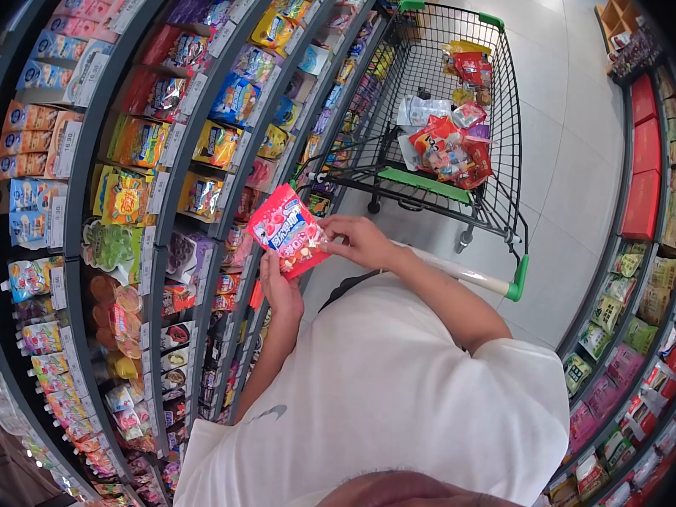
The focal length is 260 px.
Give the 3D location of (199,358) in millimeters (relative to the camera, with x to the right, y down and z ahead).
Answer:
(-534, 405, 844)

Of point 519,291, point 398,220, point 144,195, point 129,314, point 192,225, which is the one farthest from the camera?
point 398,220

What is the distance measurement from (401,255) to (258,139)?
0.519 meters

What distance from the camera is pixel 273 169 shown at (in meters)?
0.863

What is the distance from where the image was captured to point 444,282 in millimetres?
394

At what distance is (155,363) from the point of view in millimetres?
609

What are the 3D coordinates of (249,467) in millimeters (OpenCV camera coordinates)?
(-77, 194, 165)

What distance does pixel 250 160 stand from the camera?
2.209 feet

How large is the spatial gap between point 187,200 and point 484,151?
91.5 centimetres

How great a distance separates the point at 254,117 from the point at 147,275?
0.505 metres

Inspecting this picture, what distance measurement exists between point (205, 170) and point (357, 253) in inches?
23.92

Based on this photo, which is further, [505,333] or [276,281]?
[276,281]

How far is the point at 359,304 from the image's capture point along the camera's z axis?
1.332 ft

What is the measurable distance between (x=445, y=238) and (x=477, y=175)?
565 mm

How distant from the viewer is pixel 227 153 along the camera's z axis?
25.10 inches

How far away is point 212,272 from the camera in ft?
2.470

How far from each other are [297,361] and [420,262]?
0.251m

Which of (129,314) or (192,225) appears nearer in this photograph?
(129,314)

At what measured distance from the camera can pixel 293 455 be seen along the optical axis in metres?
0.171

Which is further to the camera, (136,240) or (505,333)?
(136,240)

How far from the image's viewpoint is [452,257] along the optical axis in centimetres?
125.2

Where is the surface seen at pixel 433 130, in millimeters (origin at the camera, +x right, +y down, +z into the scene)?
(329, -421, 778)

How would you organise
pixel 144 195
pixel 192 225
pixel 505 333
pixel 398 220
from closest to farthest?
pixel 505 333 → pixel 144 195 → pixel 192 225 → pixel 398 220
